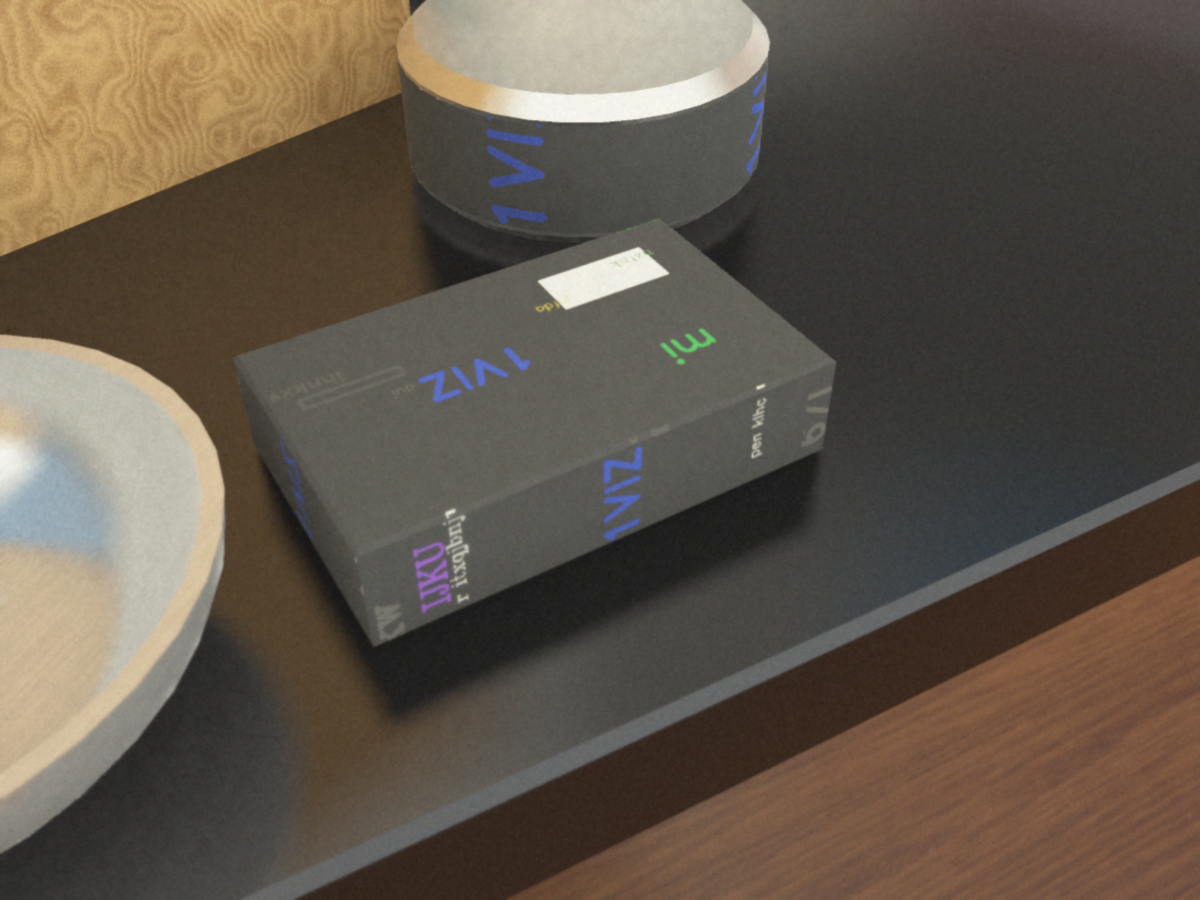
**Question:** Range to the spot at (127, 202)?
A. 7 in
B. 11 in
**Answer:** B.

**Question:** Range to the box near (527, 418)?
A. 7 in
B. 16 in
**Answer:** A.

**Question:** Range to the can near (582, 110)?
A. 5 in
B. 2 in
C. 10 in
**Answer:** C.

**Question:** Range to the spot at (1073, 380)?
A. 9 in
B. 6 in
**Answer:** A.

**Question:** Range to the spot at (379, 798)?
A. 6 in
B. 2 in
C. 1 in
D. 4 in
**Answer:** A.

